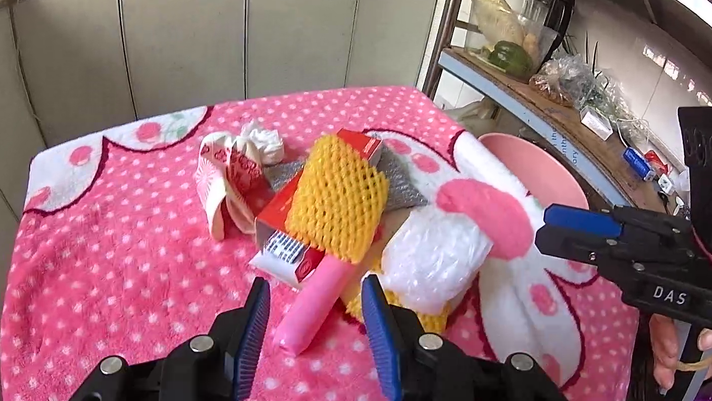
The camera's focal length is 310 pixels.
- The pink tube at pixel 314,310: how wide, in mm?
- 21mm
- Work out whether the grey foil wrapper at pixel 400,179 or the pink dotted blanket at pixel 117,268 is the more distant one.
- The grey foil wrapper
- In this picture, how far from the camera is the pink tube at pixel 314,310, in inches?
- 6.8in
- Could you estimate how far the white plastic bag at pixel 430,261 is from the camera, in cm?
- 15.8cm
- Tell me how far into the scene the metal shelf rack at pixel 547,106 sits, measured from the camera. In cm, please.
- 46.5cm
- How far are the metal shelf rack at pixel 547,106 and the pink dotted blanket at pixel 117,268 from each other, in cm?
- 69.6cm
